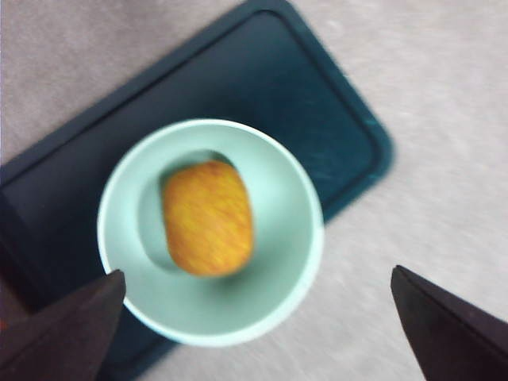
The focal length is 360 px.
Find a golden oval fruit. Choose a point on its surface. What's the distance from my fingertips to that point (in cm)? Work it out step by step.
Where the fingertips would meet: pixel (262, 277), depth ≈ 12.3 cm
Golden oval fruit: pixel (208, 217), depth ≈ 20.9 cm
Ahead = object depth − fingertip depth = 20.9 − 12.3 = 8.6 cm
Right of the fingertips ≈ -3.1 cm
Down from the fingertips ≈ -1.4 cm
Distance = √(ahead² + right² + down²) = √(8.6² + (-3.1)² + (-1.4)²) = 9.2 cm
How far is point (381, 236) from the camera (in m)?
0.272
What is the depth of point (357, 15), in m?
0.282
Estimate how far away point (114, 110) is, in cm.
25.4
